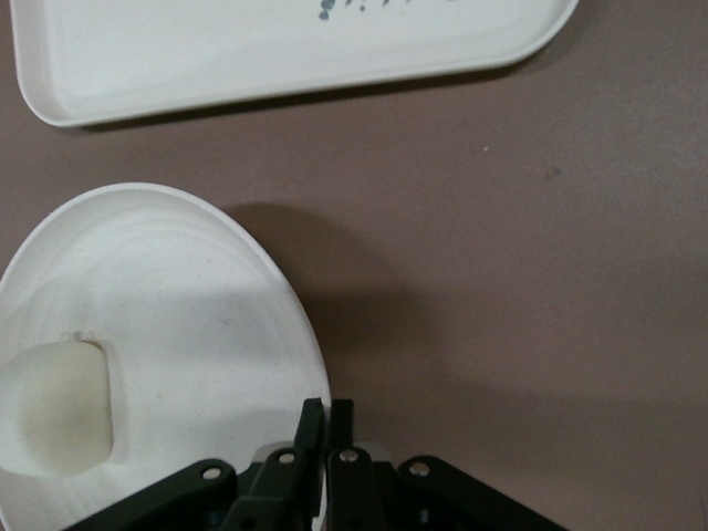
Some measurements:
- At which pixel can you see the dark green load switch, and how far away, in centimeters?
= Not found.
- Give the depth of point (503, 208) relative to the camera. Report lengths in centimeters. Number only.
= 19
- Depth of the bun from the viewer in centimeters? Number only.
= 18
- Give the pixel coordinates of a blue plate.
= No blue plate in this image.
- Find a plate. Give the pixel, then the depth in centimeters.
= (188, 299), 19 centimeters
